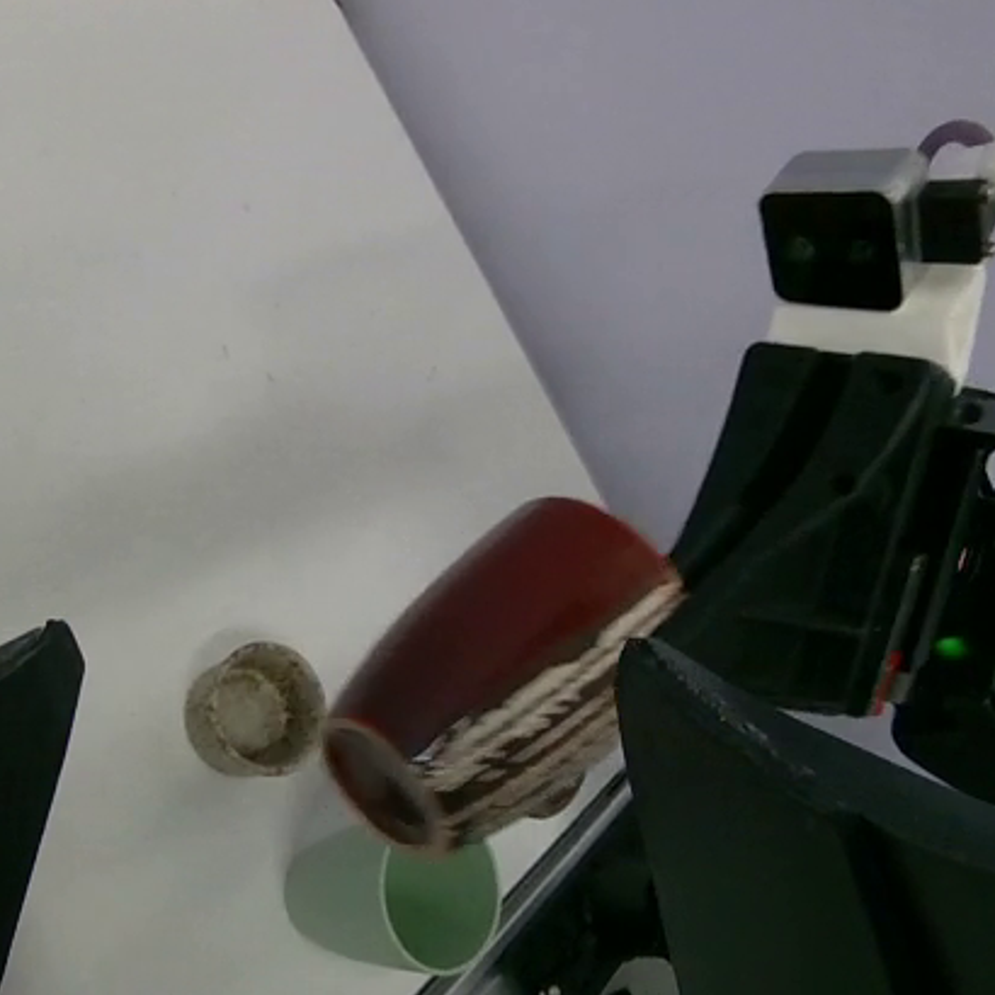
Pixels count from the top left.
Operator: On the screen, which way vertically is the dark red-brown glazed cup at x=474, y=717 from the pale green tumbler at x=377, y=903? Up or down?
Robot: up
Operator: moving the gripper right: does that increase its distance from the dark red-brown glazed cup at x=474, y=717? Answer yes or no.
Robot: No
Operator: The pale green tumbler at x=377, y=903 stays put while the dark red-brown glazed cup at x=474, y=717 is moved to it. Is that move closer to the camera or farther from the camera?
Robot: farther
